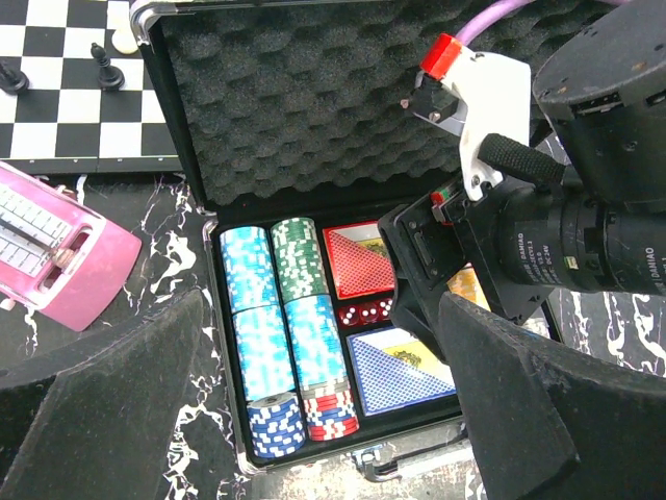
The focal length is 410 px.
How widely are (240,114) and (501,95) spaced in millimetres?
142

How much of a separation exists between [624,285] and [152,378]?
0.193 m

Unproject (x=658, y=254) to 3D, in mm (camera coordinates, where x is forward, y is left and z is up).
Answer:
(159, -132, -1)

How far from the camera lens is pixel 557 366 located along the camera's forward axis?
8.0 centimetres

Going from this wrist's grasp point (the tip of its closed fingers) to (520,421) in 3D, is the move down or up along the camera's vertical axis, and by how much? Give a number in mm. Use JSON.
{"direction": "down", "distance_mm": 19}

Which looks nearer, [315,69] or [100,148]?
[315,69]

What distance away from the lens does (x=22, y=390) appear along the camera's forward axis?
0.200ft

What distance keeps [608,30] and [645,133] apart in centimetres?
3.9

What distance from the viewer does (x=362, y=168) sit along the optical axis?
35.0cm

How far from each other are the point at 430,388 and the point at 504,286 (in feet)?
0.475

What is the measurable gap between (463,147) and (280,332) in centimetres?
19.5

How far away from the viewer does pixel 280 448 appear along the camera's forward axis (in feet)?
0.967

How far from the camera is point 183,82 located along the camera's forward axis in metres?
0.206

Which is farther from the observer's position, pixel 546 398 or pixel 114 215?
pixel 114 215

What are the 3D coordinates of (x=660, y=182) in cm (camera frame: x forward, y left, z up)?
(13.7, -11.4, 2.4)

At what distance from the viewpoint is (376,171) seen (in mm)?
362

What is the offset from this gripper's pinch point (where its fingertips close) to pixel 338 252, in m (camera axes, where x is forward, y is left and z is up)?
(0.215, -0.014, 0.019)

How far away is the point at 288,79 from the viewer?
0.741 ft

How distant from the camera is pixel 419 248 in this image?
0.721ft

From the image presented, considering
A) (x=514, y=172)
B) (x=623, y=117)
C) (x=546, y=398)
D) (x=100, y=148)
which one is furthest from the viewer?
(x=100, y=148)

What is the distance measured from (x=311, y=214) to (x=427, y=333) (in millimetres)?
150

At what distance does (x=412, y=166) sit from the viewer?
1.211ft

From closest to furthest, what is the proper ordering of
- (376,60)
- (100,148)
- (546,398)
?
(546,398) → (376,60) → (100,148)

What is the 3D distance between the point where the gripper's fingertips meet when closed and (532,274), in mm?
128

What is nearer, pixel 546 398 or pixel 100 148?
pixel 546 398

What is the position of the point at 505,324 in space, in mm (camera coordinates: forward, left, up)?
(109, -48, -19)

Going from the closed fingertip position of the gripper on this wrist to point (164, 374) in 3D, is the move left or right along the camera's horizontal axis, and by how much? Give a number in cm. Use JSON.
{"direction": "left", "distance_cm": 4.4}
